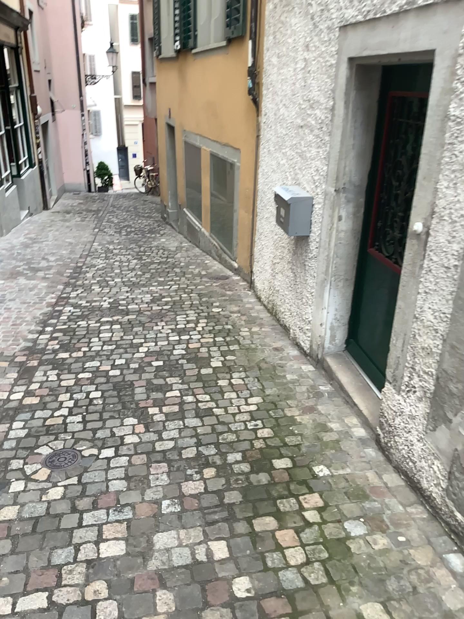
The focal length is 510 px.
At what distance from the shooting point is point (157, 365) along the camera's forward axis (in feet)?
12.5

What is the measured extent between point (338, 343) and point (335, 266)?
610 mm

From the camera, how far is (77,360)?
388 centimetres

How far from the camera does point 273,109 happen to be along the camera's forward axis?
4500 millimetres

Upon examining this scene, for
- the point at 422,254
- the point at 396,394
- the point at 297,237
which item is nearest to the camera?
the point at 422,254

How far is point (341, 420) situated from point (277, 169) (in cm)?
239

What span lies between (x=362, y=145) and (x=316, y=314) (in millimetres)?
1221

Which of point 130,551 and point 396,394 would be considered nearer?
point 130,551

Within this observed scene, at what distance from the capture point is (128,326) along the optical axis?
14.9 feet

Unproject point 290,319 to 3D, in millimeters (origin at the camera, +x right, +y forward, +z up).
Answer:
(510, 4438, -142)

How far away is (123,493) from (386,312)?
5.77 feet

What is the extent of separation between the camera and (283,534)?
211cm

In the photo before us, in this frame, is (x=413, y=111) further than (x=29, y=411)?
No

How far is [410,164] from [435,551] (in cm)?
188

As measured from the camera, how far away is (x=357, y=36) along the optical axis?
2.72 m

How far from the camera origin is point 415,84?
2627 mm

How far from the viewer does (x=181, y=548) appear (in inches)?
80.3

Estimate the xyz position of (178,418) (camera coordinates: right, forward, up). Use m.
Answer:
(-0.31, 3.05, -0.69)

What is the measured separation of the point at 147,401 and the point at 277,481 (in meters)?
1.13

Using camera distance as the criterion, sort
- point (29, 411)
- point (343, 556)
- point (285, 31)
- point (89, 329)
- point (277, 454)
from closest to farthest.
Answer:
point (343, 556)
point (277, 454)
point (29, 411)
point (285, 31)
point (89, 329)

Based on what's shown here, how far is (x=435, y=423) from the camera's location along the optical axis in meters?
2.20

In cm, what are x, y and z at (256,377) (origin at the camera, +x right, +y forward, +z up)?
(18, 359, -52)
